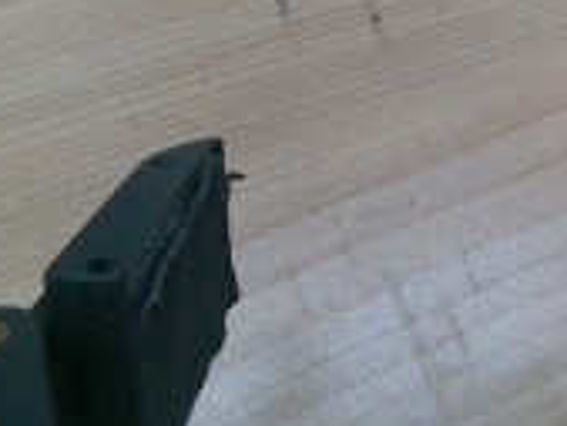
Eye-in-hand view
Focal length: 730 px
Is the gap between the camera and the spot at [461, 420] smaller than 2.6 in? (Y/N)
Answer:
N
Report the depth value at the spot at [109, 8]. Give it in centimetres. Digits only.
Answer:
18.8
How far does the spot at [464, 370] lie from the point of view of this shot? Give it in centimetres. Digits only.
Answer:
14.6
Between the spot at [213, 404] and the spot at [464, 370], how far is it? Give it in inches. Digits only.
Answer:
2.0
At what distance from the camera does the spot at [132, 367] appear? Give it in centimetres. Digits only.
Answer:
7.3
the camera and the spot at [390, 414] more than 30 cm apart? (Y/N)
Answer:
N
